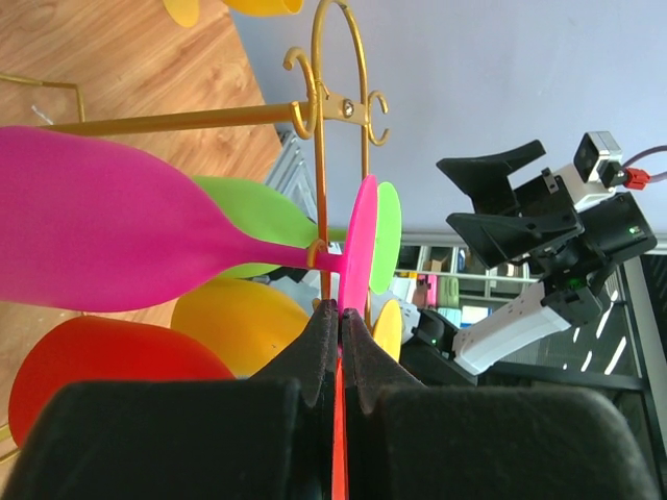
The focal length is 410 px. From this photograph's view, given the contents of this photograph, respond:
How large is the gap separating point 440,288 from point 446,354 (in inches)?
156.09

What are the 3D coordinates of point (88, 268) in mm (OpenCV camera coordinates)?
(-107, 6, 172)

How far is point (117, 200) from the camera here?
168mm

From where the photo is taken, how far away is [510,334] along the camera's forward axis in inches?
22.71

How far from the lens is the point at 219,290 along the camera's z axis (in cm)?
31.7

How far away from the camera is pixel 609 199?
0.444m

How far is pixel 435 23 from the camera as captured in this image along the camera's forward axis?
0.635 meters

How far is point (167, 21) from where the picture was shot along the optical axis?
0.525m

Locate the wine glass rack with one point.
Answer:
(156, 119)

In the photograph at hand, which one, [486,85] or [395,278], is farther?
[395,278]

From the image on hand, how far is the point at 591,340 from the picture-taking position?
13.470ft

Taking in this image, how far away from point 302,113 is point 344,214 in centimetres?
83.5

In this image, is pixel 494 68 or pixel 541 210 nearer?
pixel 541 210

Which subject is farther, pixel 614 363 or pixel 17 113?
pixel 614 363

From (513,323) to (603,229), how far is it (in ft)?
0.588

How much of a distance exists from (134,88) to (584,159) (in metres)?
0.515

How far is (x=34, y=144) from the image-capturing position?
0.547ft

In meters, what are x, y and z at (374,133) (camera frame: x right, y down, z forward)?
(0.070, -0.241, 0.818)
